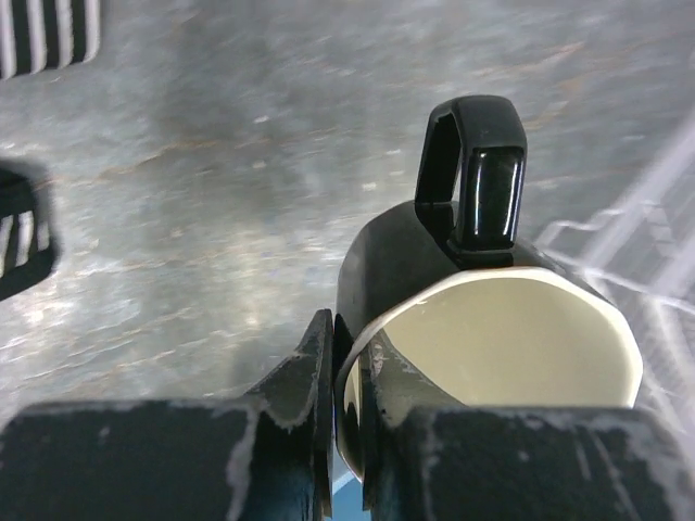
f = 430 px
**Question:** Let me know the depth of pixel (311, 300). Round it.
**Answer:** 11 in

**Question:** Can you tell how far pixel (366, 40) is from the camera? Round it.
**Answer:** 9 in

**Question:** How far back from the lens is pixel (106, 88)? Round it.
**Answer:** 8 in

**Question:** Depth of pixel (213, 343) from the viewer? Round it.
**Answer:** 10 in

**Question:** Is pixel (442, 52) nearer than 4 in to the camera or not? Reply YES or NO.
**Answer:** NO

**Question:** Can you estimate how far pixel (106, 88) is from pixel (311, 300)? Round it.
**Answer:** 6 in

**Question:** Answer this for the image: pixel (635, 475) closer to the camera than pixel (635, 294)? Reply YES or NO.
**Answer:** YES

